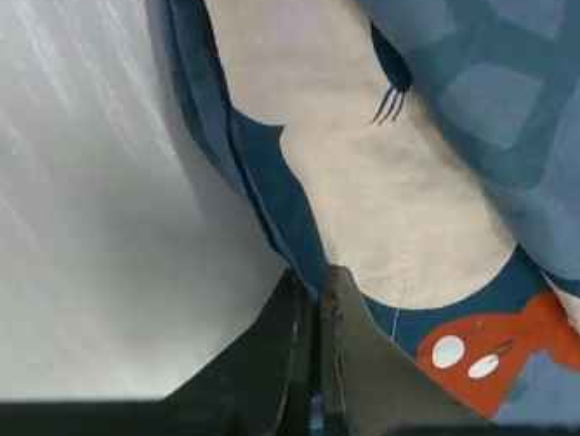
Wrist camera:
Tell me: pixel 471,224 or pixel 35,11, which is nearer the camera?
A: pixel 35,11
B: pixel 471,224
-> A: pixel 35,11
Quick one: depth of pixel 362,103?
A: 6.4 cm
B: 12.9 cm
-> B: 12.9 cm
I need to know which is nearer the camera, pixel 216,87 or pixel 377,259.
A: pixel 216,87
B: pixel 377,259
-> A: pixel 216,87
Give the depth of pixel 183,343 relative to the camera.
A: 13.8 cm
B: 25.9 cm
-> A: 13.8 cm
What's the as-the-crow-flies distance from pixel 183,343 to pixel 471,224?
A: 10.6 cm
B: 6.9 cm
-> B: 6.9 cm
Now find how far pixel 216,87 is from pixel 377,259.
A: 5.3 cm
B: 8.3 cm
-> A: 5.3 cm
